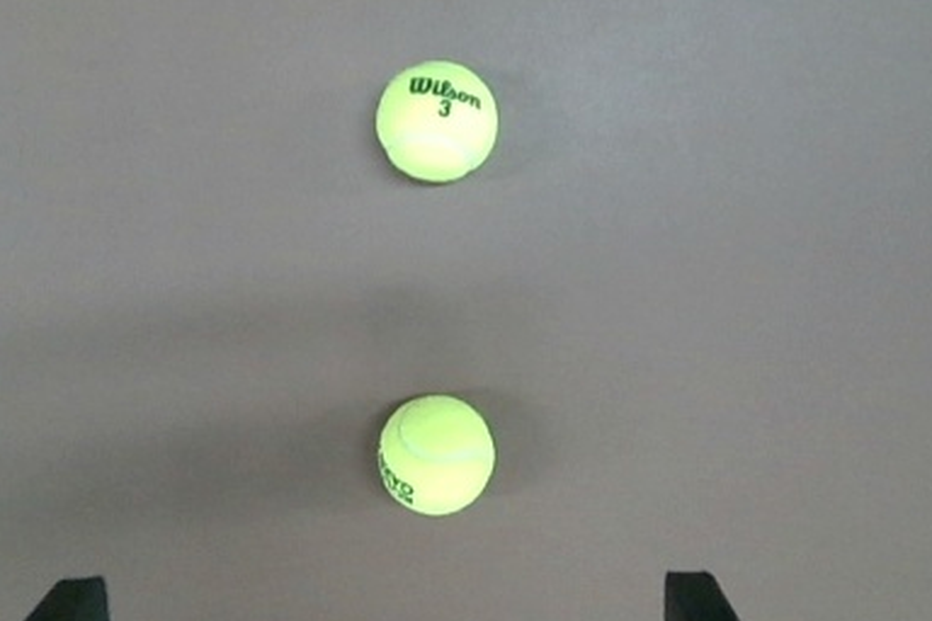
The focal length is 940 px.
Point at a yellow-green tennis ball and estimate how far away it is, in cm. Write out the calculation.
Pixel: (435, 440)
Edges: (436, 396), (436, 515)
Size in pixels = 515 - 396 = 119 px
Physical size ≈ 6.6 cm
Distance = focal length · physical size / size in pixels = 940 · 6.6 / 119 = 52.1 cm
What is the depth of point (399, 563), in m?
0.58
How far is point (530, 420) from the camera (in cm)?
57.8
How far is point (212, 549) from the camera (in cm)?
58.1
